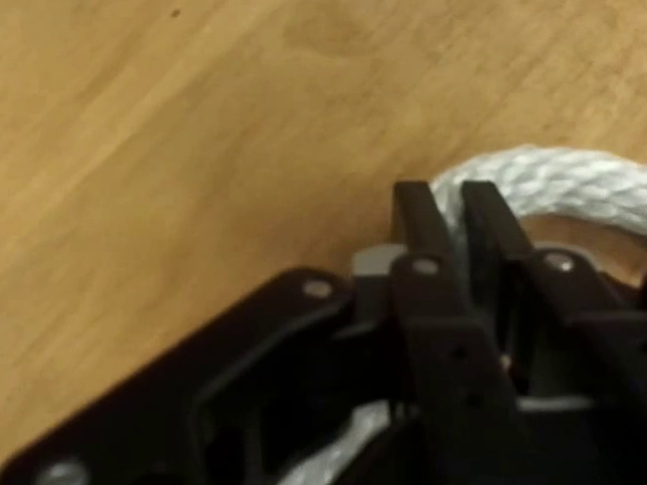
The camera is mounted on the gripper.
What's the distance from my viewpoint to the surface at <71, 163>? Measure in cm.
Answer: The depth is 19.5 centimeters.
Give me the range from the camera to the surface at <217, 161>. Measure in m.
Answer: 0.199 meters.
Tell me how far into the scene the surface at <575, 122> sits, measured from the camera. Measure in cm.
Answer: Approximately 21.2 centimeters.
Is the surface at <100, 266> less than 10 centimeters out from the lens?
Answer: No
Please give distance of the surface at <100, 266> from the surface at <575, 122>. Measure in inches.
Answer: Best guess: 5.5 inches.
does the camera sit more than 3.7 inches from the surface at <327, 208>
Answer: Yes
